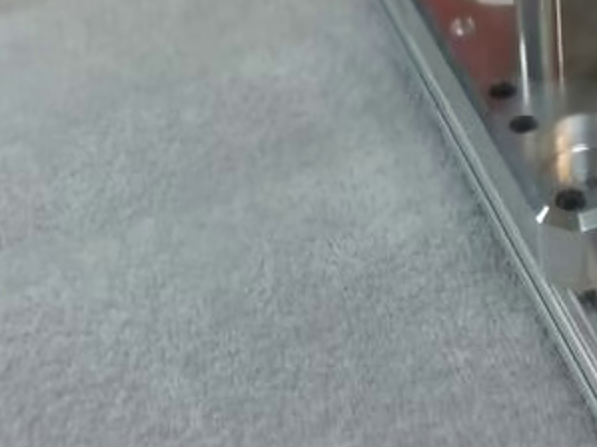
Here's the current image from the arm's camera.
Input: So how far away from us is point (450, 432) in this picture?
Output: roughly 42.4 cm
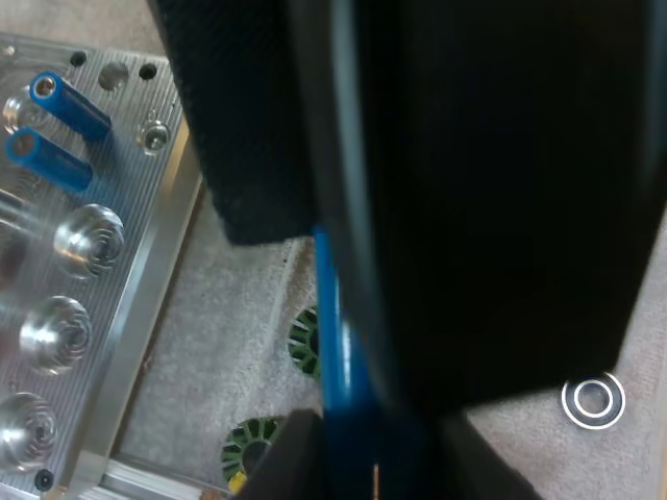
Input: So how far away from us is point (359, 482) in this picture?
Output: roughly 8.8 cm
